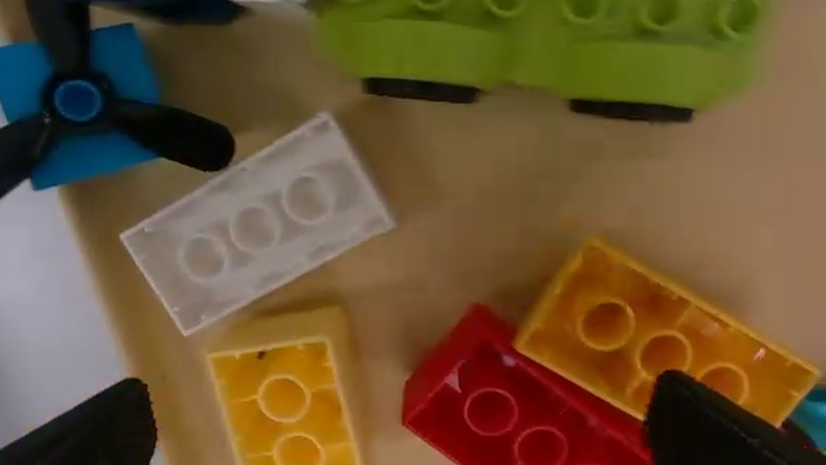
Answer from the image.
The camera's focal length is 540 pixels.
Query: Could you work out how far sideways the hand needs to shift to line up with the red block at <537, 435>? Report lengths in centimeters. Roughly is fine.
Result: 4 centimeters right.
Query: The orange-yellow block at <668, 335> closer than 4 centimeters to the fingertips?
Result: No.
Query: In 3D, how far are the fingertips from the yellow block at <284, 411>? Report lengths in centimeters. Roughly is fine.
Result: 6 centimeters.
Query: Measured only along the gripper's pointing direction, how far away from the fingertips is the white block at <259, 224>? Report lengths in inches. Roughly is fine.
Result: 2 inches.
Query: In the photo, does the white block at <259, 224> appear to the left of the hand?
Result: Yes.
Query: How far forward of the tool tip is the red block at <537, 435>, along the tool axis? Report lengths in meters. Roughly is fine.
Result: 0.03 meters.
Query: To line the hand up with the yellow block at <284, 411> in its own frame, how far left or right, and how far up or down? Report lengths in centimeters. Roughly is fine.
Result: 3 centimeters left; 4 centimeters down.
